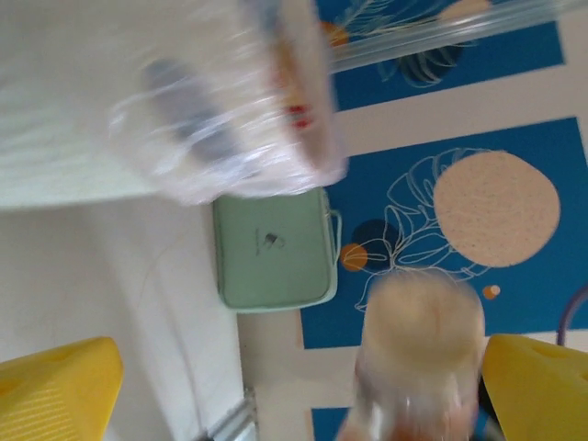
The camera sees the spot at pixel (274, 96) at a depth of 14.9cm.
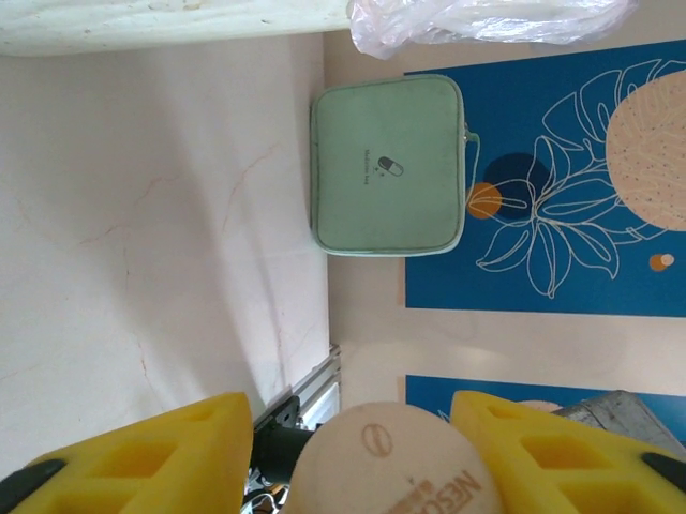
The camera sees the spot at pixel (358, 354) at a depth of 79.1cm.
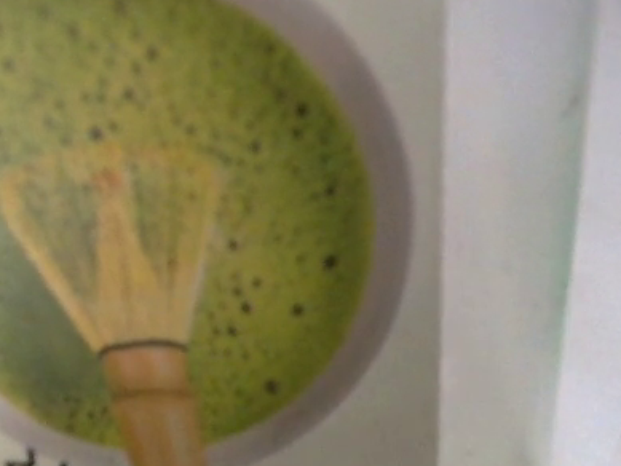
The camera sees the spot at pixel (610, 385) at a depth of 35.4cm.
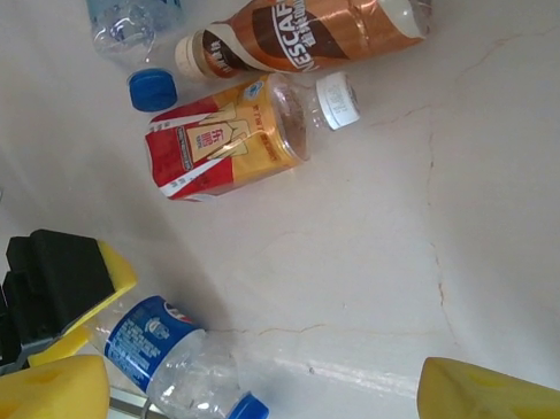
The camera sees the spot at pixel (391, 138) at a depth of 28.2cm.
